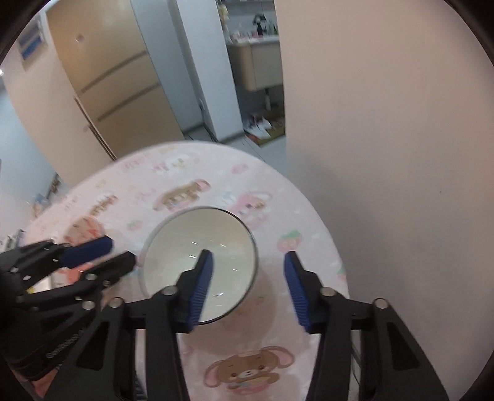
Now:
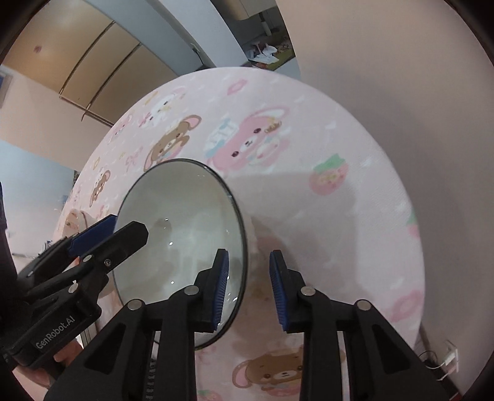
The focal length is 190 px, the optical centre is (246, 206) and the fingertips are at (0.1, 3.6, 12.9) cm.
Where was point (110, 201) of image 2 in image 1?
[113, 223]
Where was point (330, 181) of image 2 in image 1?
[289, 245]
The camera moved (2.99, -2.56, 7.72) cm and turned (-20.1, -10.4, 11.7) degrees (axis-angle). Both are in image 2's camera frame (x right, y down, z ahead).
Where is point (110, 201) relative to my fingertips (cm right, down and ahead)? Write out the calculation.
Match in image 1: (113, 223)
Lens distortion: too large to triangulate
Depth ~ 24.8 cm
Right of the camera ~ -21.7 cm
Down from the camera ~ -0.8 cm
Offset = (right, down, depth) - fingertips = (-21.7, -0.8, 24.8) - (0.1, 3.6, 12.9) = (-21.8, -4.4, 11.9) cm
Between the fingers? no
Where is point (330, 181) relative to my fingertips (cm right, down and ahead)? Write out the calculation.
Match in image 1: (289, 245)
Lens distortion: too large to triangulate
Depth ~ 12.7 cm
Right of the camera ~ 6.1 cm
Down from the camera ~ -1.8 cm
Offset = (right, down, depth) - fingertips = (6.1, -1.8, 12.7) - (0.1, 3.6, 12.9) = (6.0, -5.4, -0.2) cm
Between the fingers? no
